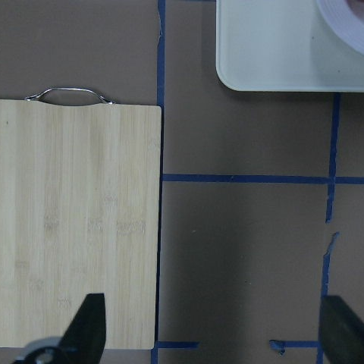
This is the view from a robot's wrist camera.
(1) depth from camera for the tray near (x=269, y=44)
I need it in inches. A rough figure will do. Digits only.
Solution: 19
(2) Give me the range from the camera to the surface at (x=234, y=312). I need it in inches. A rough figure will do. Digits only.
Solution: 20
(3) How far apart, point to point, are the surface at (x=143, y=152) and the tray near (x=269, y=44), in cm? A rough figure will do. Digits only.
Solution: 22
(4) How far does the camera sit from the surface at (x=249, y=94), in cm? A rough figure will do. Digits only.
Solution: 48
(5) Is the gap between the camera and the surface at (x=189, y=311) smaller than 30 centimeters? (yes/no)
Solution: no
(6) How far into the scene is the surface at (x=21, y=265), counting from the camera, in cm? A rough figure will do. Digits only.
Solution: 47
